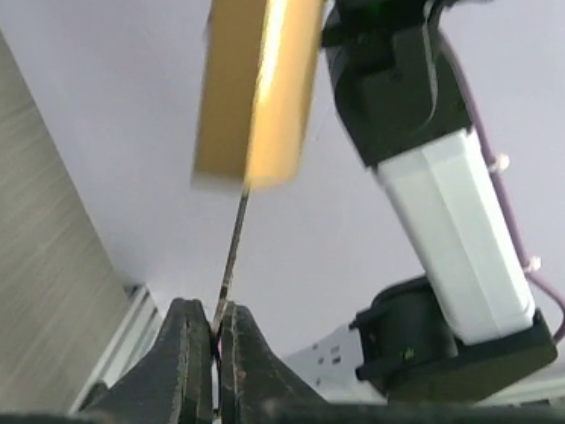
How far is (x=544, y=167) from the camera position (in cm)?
74.5

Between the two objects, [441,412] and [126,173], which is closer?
[441,412]

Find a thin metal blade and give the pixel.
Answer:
(235, 238)

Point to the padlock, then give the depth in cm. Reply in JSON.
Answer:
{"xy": [264, 24], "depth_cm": 8.4}

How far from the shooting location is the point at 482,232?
0.369 metres

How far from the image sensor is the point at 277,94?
3.70 inches

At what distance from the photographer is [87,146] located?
0.773m

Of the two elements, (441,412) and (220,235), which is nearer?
(441,412)

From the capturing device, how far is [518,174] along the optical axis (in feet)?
2.462

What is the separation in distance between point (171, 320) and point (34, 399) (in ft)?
1.685

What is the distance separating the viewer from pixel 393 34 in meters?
0.282

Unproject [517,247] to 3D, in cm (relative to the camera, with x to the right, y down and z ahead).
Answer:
(15.0, 2.3, 39.7)

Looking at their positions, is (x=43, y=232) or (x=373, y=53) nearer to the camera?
(x=373, y=53)

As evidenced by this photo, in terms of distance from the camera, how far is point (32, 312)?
0.595 metres

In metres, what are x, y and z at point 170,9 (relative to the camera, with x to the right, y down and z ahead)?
(-0.134, -0.241, 0.709)

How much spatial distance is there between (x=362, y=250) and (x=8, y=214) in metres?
0.453

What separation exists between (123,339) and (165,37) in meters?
0.389

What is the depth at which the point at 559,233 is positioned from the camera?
0.779 meters

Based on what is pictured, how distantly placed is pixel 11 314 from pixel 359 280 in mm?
463
